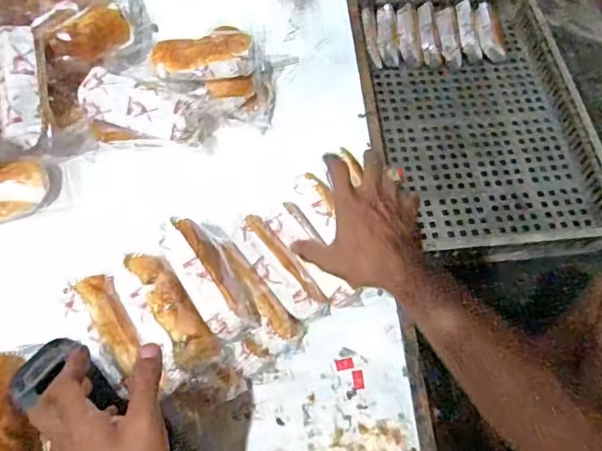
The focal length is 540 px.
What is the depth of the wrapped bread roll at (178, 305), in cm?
53.1
